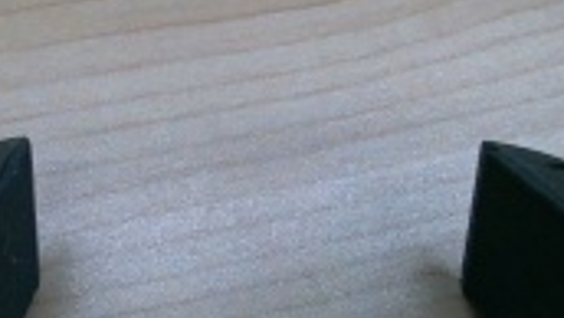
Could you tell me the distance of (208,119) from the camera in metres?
0.124

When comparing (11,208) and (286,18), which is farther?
(286,18)

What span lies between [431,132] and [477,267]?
1.21 inches

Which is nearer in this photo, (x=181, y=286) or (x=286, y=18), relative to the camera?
(x=181, y=286)

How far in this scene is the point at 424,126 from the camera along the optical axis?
0.424 feet

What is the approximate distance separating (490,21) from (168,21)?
6.1 cm

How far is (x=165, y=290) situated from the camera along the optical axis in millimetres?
109

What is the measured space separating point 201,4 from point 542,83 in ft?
0.211

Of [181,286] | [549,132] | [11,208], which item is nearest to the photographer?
[11,208]

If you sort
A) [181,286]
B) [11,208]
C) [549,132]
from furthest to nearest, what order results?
1. [549,132]
2. [181,286]
3. [11,208]

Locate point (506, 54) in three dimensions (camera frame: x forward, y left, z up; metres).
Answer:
(0.139, -0.041, 0.020)

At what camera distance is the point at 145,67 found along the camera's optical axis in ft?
0.417

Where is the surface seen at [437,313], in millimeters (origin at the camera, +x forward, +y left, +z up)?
(113, -23, -24)

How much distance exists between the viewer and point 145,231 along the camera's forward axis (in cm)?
11.3

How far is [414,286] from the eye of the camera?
0.115 metres

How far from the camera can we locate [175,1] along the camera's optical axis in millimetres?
135

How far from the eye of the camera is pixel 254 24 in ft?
0.441

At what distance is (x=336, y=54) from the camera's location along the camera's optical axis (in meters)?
0.134

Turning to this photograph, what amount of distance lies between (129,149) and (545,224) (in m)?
0.066

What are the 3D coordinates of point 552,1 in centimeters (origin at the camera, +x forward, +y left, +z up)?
(14.7, -5.2, 3.1)

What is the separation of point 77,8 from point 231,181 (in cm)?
4.6

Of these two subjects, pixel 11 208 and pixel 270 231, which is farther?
pixel 270 231

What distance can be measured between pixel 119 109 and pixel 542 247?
0.234 feet
